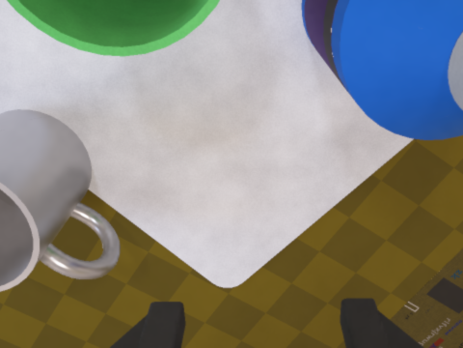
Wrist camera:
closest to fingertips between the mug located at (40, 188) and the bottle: The bottle
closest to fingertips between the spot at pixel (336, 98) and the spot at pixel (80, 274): The spot at pixel (80, 274)
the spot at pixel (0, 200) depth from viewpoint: 11.6 inches
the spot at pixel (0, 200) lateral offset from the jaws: Left: 6.5 inches
